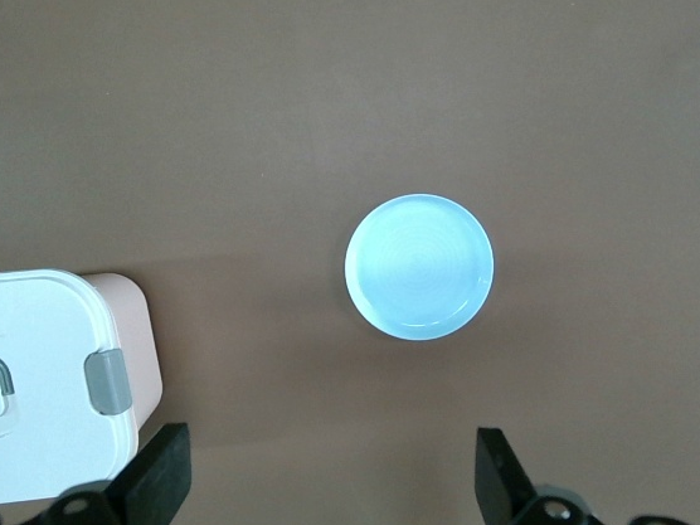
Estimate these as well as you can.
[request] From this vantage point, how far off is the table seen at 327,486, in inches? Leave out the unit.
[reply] 26.3
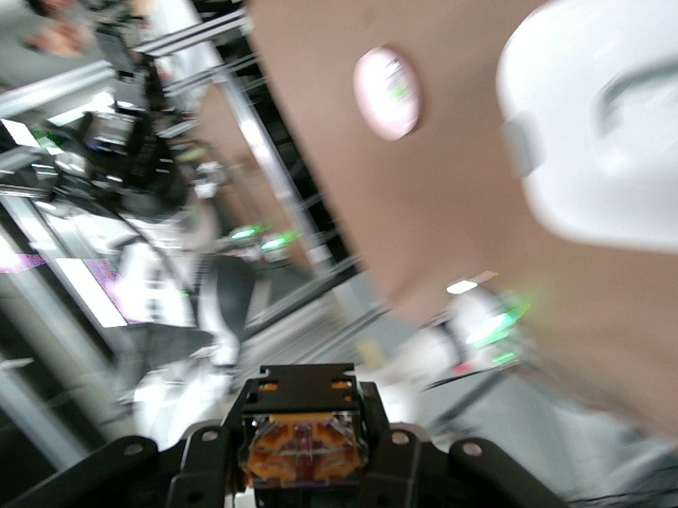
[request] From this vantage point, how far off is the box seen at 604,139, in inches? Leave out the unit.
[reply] 14.5
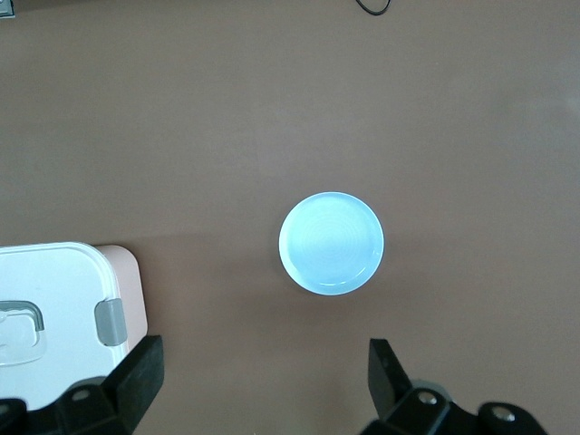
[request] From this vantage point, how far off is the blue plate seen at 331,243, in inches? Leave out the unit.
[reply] 24.7
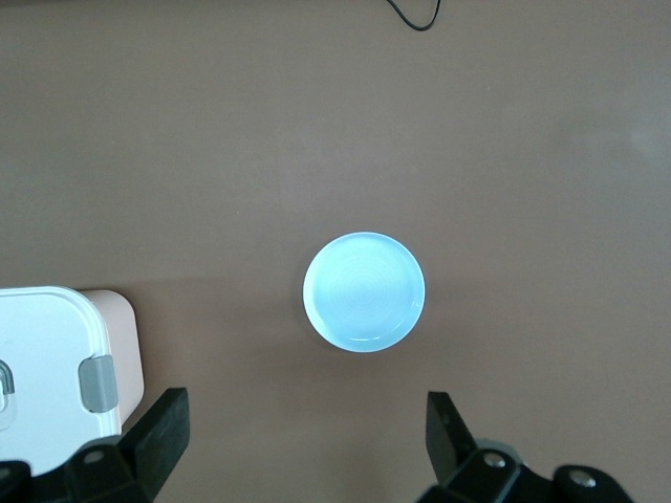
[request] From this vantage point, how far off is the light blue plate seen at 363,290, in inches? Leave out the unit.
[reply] 24.5
